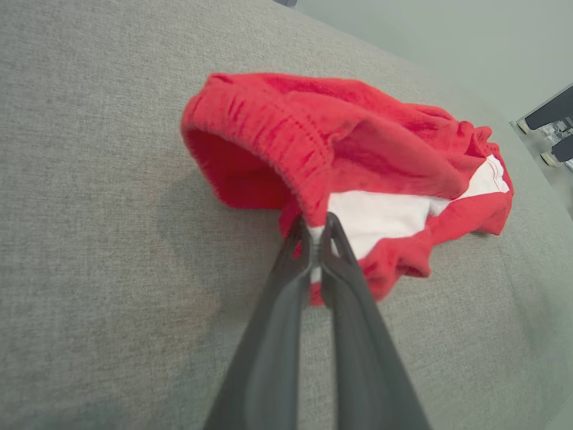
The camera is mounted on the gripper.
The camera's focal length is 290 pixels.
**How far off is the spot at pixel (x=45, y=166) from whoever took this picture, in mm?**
Approximately 129 mm.

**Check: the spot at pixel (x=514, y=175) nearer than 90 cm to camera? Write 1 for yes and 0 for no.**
1

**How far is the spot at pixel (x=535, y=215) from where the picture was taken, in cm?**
The spot at pixel (x=535, y=215) sits about 36.9 cm away.

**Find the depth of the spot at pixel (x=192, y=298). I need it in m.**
0.135 m.

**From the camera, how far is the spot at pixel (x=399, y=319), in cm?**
It's 18.4 cm away.

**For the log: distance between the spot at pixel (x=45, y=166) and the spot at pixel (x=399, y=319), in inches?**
Estimated: 8.1 in.

